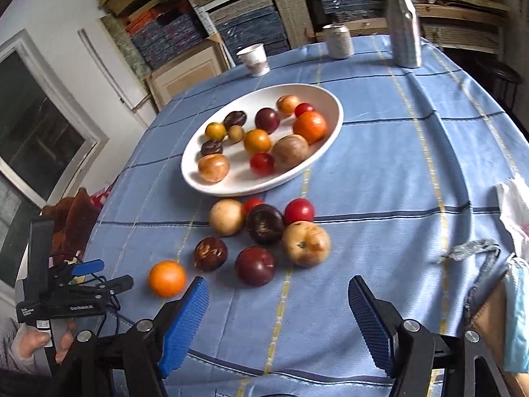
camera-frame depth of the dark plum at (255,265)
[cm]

20.4 cm.

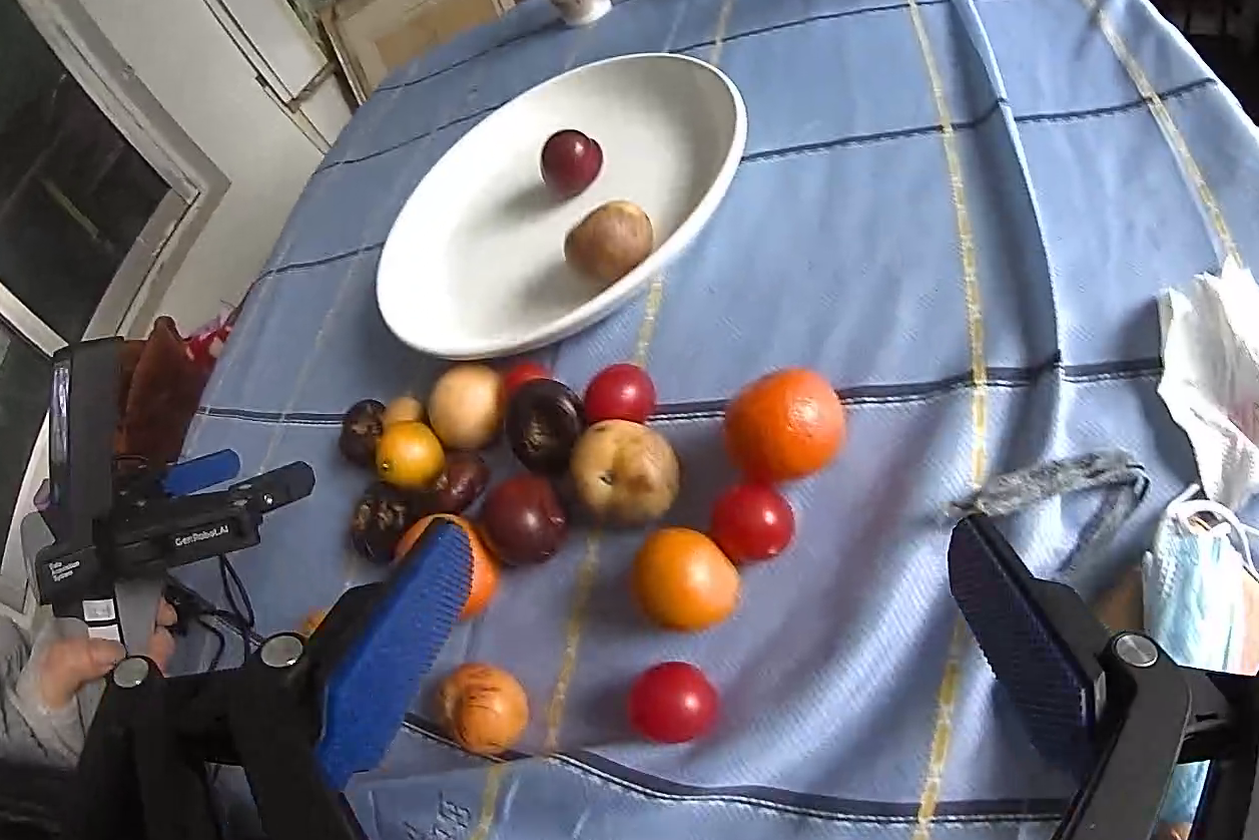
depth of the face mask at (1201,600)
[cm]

12.5 cm.

